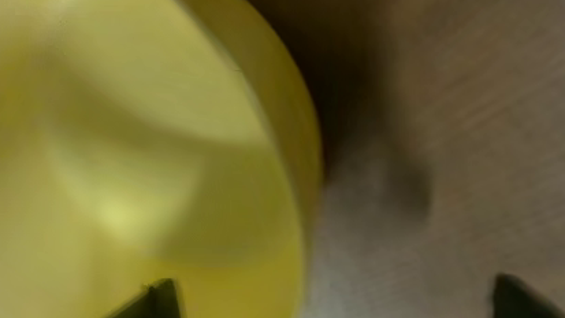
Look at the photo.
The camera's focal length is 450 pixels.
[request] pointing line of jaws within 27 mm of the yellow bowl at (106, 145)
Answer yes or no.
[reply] No
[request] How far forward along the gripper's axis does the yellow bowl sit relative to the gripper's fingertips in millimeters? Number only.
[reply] 45
